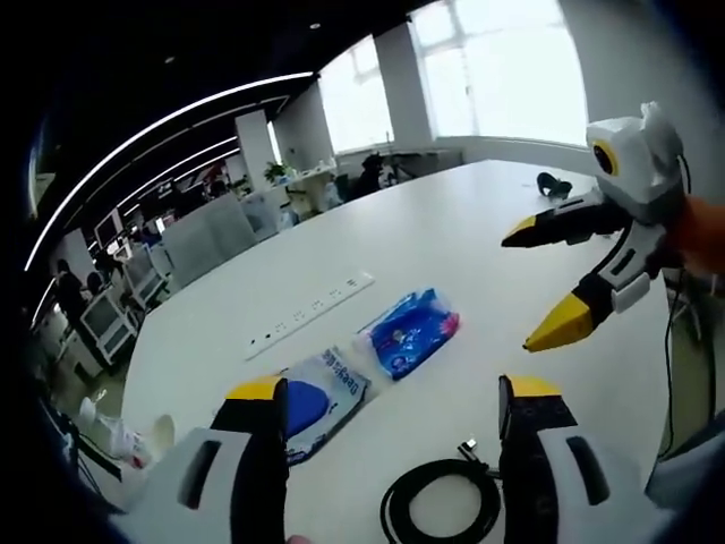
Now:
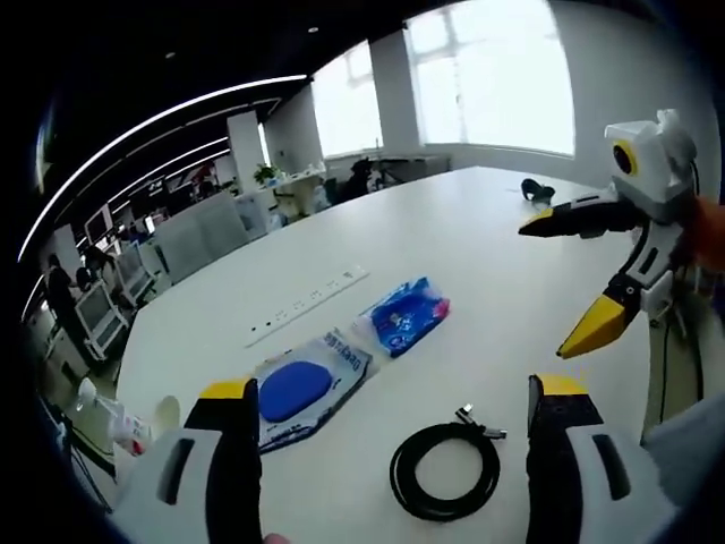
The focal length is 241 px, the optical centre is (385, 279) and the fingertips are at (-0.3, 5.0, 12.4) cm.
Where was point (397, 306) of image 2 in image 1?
[400, 322]
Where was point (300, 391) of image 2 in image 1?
[295, 414]
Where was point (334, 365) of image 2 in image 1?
[331, 388]
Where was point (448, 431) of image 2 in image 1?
[446, 466]
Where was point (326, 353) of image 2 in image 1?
[324, 373]
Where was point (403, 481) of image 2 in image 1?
[394, 518]
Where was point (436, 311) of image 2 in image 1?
[444, 326]
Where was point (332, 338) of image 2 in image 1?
[331, 356]
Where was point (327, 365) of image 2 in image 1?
[324, 387]
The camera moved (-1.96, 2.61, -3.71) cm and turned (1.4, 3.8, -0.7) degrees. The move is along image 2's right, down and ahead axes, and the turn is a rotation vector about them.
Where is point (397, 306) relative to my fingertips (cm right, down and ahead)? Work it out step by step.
Same point in image 1: (400, 322)
Lens distortion: small
Corrected for the turn = (400, 322) rotated by (-1.4, -3.8, 0.7) degrees = (383, 328)
Parallax in y = 328 - 306 = 22 px
Pixels from centre = 328 - 279 = 49 px
Depth = (focal length × move down - pixels from centre × move ahead) / parallax = (241 × 2.61 - 49 × (-3.71)) / 22 = (629.01 - (-181.79)) / 22 = 810.8 / 22 = 36.9 cm
Right of the camera = (x - centre x) × depth / focal length = (397 - 385) × 36.9 / 241 = 1.8 cm
Down from the camera = (y - centre y) × depth / focal length = (306 - 279) × 36.9 / 241 = 4.1 cm
Offset = (right, down, depth) - fingertips = (1.8, 4.1, 36.9) - (-0.3, 5.0, 12.4) = (2.1, -0.9, 24.5) cm
Would closing now pinch that exact spot? no
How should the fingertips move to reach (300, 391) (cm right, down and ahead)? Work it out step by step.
Same point in image 1: (295, 414)
Lens distortion: too large to triangulate
Depth ≈ 27.0 cm
Right of the camera ≈ -10.9 cm
Down from the camera ≈ 14.3 cm
Offset = (right, down, depth) - fingertips = (-10.9, 14.3, 27.0) - (-0.3, 5.0, 12.4) = (-10.6, 9.3, 14.6) cm
Would closing now pinch that exact spot? no
